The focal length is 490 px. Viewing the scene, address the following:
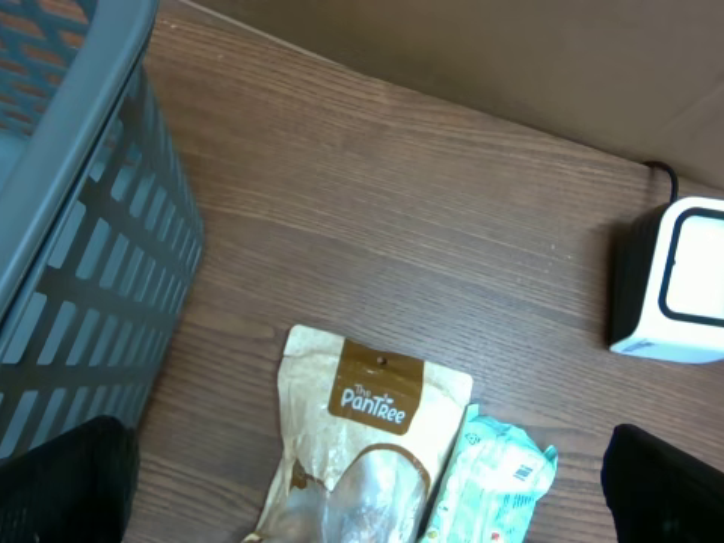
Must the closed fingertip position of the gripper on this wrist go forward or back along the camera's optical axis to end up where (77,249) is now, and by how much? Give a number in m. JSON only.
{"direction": "forward", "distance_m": 0.095}

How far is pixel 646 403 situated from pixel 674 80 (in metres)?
0.260

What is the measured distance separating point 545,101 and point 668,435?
304 mm

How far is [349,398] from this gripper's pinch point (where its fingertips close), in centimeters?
27.6

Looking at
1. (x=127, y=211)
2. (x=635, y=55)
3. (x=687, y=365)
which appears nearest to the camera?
(x=127, y=211)

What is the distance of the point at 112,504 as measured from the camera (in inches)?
3.60

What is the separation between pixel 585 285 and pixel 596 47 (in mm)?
194

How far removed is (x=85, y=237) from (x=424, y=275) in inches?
11.16

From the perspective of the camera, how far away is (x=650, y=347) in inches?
15.28

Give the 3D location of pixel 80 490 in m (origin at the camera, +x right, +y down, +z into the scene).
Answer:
(-0.047, 0.036, 0.081)

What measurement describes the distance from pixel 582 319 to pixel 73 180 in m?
0.401

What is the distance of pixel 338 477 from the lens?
0.349 meters

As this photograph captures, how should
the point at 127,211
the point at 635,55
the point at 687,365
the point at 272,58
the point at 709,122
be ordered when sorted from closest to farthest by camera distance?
the point at 127,211, the point at 635,55, the point at 709,122, the point at 687,365, the point at 272,58

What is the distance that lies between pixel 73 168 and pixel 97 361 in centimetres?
13.9

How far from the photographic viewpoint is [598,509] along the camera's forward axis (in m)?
0.390

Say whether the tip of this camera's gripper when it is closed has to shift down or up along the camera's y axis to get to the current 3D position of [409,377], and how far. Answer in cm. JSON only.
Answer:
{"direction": "down", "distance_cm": 5.0}

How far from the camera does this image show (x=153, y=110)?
0.736 ft

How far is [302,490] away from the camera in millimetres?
357

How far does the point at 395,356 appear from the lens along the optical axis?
40.3cm

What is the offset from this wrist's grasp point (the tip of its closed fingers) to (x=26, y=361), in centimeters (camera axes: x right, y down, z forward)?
(-12.2, -0.1, 8.3)

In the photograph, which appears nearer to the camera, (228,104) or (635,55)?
(635,55)

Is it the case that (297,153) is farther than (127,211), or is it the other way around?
(297,153)

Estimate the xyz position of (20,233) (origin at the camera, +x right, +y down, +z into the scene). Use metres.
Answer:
(-0.092, -0.010, 0.132)

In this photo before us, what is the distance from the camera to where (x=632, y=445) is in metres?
0.086

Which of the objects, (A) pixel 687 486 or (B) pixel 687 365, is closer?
(A) pixel 687 486

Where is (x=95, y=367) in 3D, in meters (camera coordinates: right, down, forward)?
(-0.134, 0.048, 0.246)

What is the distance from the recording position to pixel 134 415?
1.118ft
